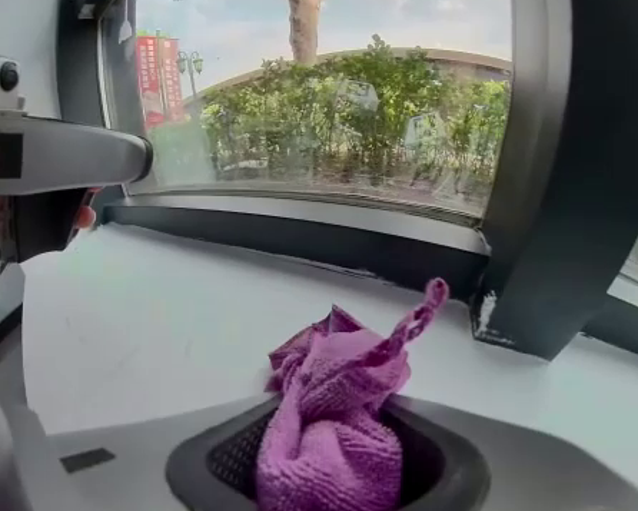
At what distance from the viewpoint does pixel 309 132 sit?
0.266 m

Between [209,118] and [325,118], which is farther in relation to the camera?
[209,118]

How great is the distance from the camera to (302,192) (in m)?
0.296

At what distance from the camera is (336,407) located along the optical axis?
0.070 m

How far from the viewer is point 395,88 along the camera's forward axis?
7.81 inches

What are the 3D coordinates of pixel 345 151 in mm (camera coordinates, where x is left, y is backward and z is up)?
(-31, -257, 130)

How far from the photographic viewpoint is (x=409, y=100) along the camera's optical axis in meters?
0.198

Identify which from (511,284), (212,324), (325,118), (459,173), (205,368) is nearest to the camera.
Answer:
(511,284)

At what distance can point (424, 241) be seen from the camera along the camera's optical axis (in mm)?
167

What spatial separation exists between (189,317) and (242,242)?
119mm

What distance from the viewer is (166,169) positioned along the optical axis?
0.433 metres

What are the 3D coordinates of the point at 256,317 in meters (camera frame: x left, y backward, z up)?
(0.053, -0.174, -0.051)

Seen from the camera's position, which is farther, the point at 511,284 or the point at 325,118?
the point at 325,118

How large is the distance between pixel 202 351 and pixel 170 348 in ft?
0.104

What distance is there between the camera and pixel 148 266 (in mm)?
263

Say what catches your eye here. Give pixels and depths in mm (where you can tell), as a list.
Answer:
- purple cloth [329, 443]: 57 mm
- dark upright post [568, 140]

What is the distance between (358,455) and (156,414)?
0.449 feet

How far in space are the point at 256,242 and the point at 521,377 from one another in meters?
0.288
